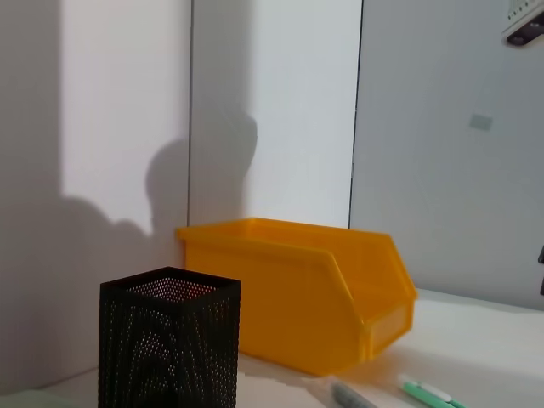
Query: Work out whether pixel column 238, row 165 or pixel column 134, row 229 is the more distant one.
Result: pixel column 238, row 165
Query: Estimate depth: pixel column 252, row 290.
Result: 49.7 cm
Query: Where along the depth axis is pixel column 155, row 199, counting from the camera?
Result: 51.7 cm
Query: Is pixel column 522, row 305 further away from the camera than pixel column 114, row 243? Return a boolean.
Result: true
